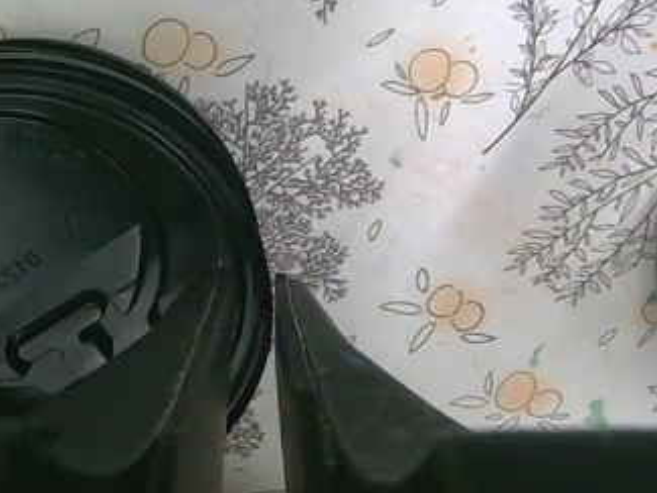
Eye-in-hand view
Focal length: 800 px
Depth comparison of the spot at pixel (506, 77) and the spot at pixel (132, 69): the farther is the spot at pixel (506, 77).
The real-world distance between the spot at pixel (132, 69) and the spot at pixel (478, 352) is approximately 118 mm.
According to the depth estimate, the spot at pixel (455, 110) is 187 mm from the camera.
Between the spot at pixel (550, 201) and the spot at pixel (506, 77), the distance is 35 mm.
